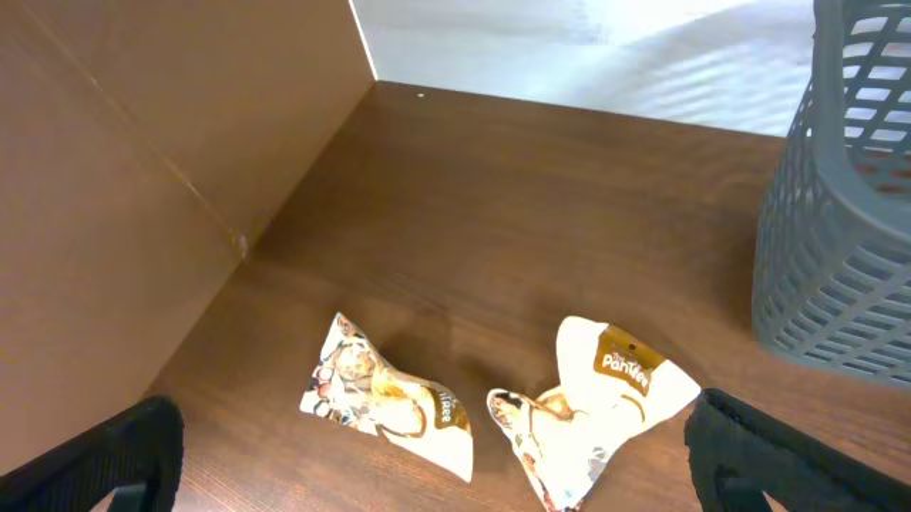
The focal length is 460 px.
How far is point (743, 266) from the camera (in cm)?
55.7
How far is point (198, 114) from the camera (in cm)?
57.0
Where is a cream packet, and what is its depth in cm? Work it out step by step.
Position in the image: (385, 403)
Endpoints: (319, 361), (468, 425)
Apparent size = √((468 − 319)² + (425 − 361)²) = 162 px
Physical size ≈ 18.1 cm
Depth = focal length × physical size / apparent size = 460 × 18.1 / 162 = 51.4 cm
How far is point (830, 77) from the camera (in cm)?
32.2
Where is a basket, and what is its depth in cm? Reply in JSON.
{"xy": [833, 239], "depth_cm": 31.6}
